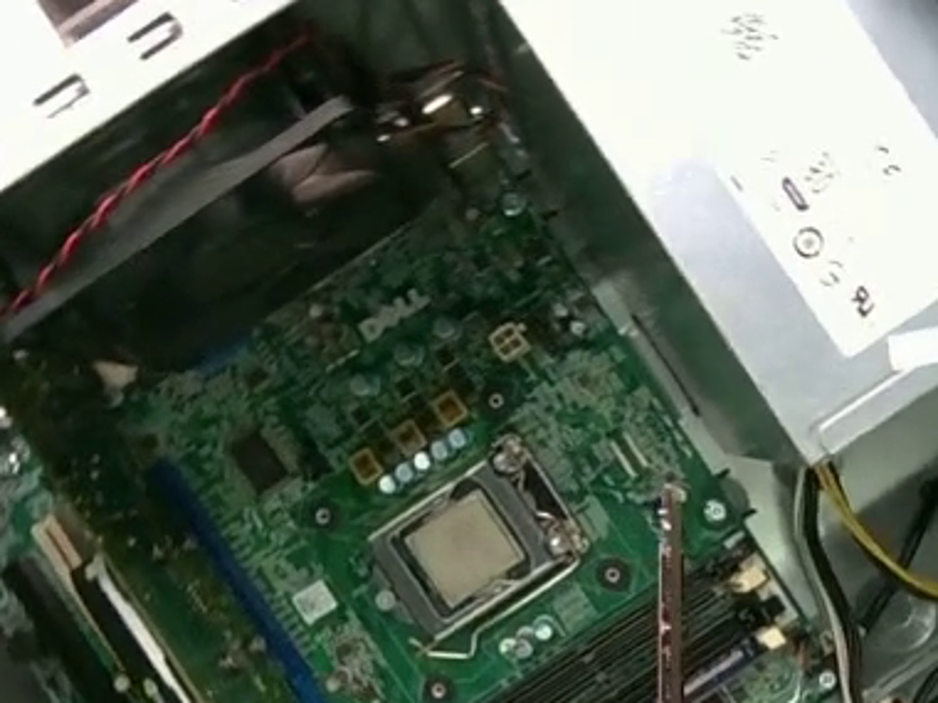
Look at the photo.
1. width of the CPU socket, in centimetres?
4.6 centimetres
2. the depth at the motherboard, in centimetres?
35.2 centimetres
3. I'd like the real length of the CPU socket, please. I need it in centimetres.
6.6 centimetres
